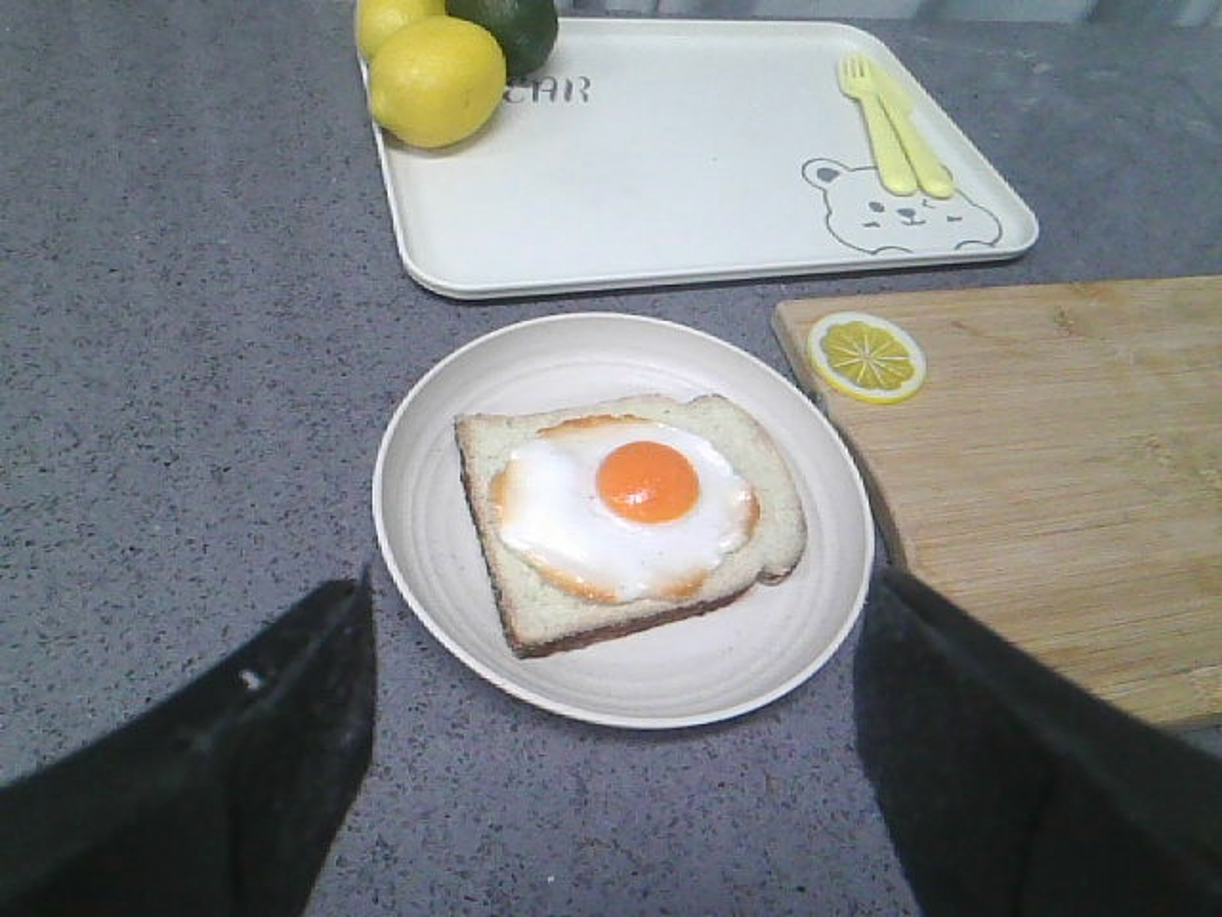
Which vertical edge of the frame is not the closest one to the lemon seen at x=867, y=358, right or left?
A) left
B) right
A

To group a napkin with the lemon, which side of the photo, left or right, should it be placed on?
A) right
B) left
A

